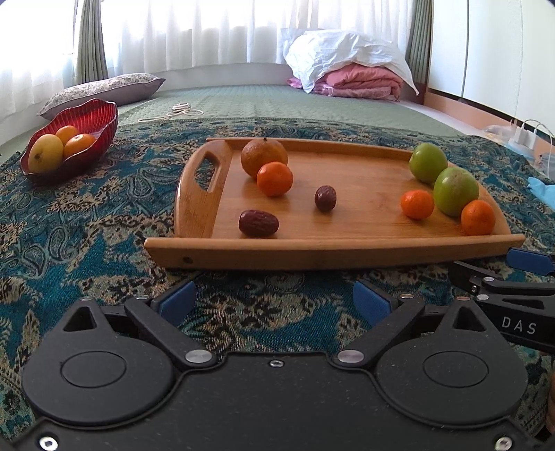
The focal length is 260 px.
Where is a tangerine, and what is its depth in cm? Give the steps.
Pixel: (274, 177)
Edge pixels: (256, 179), (293, 179)
Span in the image = 293 - 256 = 37 px
Real span ≈ 3.6 cm
Distance = focal length * real span / span in the image = 260 * 3.6 / 37 = 25.3 cm
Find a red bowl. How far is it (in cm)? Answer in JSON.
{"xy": [95, 118], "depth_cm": 40.9}
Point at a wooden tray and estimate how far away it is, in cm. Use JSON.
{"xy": [367, 230], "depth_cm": 22.4}
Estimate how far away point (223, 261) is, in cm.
17.4
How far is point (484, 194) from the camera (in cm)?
25.1
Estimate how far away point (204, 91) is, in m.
1.26
